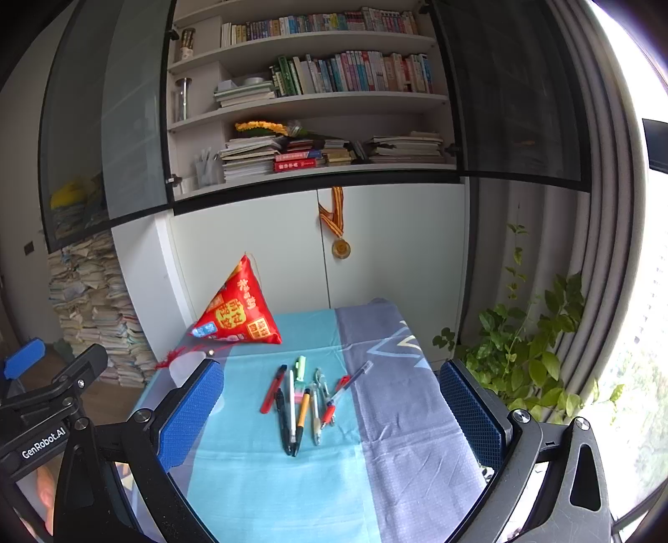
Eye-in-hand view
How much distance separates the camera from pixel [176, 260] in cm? Looks like 80.9 centimeters.
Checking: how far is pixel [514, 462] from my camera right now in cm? Somewhere near 4.3 centimeters.
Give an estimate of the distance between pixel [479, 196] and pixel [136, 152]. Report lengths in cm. My estimate is 121.0 centimeters.
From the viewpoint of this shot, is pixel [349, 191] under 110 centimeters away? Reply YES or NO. YES
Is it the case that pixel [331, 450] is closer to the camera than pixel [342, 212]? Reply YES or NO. YES
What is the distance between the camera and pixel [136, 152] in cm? That's 56.3 centimeters.
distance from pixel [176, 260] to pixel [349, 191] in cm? roughly 64.9 centimeters
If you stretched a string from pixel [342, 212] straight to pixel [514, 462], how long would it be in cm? Estimated: 80.6 centimeters.
